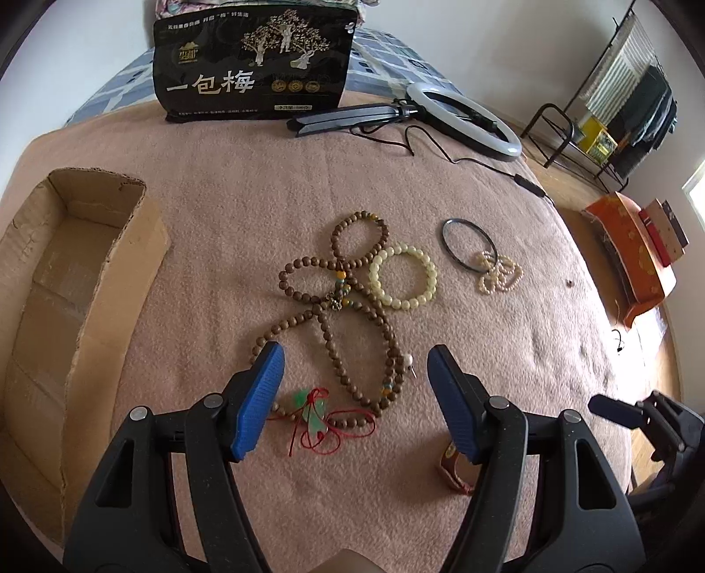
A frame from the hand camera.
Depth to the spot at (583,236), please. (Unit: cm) 105.7 cm
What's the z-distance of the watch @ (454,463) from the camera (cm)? 14.2 cm
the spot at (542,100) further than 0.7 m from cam yes
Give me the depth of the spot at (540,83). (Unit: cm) 120.7 cm
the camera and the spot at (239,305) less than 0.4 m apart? yes
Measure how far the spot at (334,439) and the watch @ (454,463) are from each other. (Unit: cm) 8.4 cm
